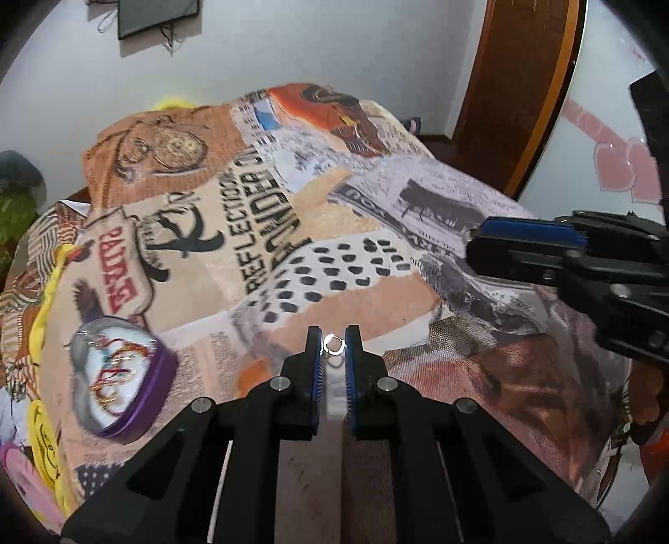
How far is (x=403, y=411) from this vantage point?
0.214ft

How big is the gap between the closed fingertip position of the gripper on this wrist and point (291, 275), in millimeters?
64

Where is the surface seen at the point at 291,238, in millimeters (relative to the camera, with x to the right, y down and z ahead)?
(-38, -27, 218)

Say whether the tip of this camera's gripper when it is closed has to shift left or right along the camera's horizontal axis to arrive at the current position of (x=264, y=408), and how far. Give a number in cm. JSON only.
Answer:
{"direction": "left", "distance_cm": 2.1}

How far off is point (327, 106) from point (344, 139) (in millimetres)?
187

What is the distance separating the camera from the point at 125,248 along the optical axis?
0.214 m

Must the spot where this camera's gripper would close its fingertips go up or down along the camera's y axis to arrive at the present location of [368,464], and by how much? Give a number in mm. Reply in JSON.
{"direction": "down", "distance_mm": 61}

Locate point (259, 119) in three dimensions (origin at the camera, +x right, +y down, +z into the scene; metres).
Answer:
(-0.203, -0.402, 0.585)

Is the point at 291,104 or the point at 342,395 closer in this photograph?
the point at 342,395

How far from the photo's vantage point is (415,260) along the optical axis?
7.79 inches

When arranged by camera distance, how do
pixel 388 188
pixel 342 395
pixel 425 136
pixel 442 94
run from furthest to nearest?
1. pixel 425 136
2. pixel 442 94
3. pixel 388 188
4. pixel 342 395

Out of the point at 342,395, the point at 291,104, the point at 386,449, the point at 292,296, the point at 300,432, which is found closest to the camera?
the point at 300,432

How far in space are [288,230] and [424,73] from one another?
1.912 meters

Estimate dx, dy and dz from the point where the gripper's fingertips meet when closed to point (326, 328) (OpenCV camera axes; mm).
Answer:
(-5, 1, 23)

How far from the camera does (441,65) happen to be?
4.393ft

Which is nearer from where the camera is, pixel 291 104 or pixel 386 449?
pixel 386 449

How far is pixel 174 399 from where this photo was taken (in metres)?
0.145

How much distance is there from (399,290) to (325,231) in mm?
77

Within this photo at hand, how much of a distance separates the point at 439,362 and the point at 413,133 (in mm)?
1591

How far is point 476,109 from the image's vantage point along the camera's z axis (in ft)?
4.916

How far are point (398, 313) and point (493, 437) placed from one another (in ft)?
0.380

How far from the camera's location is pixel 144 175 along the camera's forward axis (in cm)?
36.3

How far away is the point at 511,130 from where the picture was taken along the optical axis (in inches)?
51.25

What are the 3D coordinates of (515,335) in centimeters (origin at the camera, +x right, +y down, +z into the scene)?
(12.8, 4.7, 14.6)

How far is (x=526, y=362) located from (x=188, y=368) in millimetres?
240

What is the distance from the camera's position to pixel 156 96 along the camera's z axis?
815 millimetres

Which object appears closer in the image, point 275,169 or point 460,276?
point 460,276
